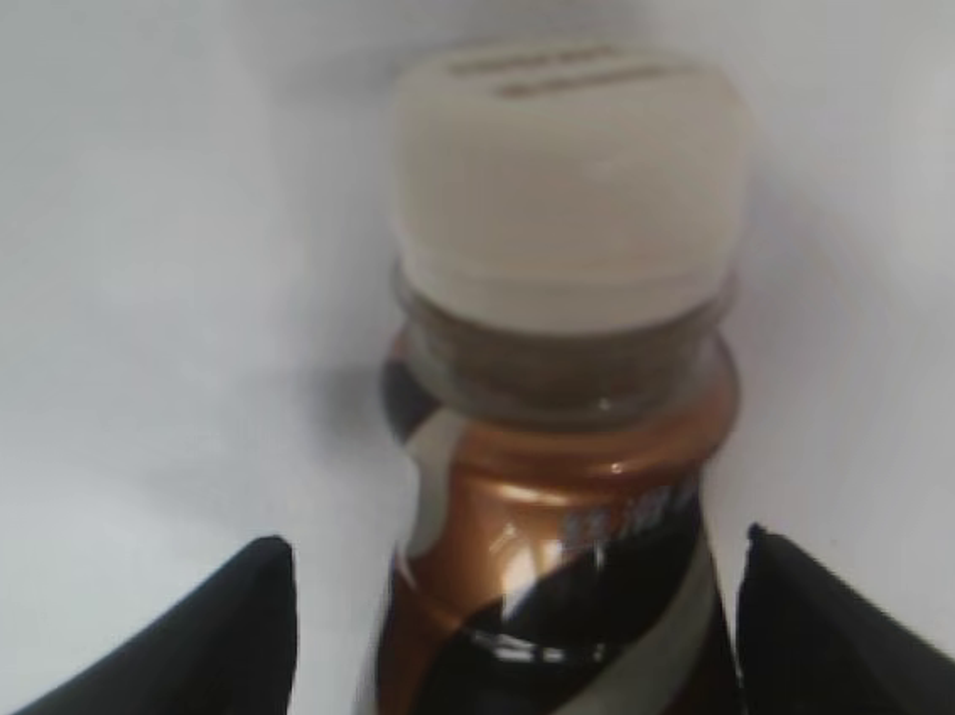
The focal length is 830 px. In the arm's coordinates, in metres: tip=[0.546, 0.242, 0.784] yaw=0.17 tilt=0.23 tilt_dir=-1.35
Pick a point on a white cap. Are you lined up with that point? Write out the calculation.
White cap: at (564, 122)
Spot straight below the gripper: (520, 594)
Error right in the image ~ 0.005 m
Error up in the image ~ 0.063 m
Image right, in the arm's axes = (cos(yaw), sin(yaw)) = (cos(0.17), sin(0.17)) = (0.986, 0.169)
Image up, in the arm's axes = (-sin(yaw), cos(yaw)) = (-0.169, 0.986)
Move = error right * image right + error up * image up = 0.005 * (0.986, 0.169) + 0.063 * (-0.169, 0.986) = (-0.006, 0.063) m
Goal = tip + move = (0.546, 0.242) + (-0.006, 0.063) = (0.540, 0.305) m
Length of the move = sqrt((-0.006)**2 + 0.063**2) = 0.063 m
Lined up (within 0.02 m)? 0.063 >= 0.02, so no
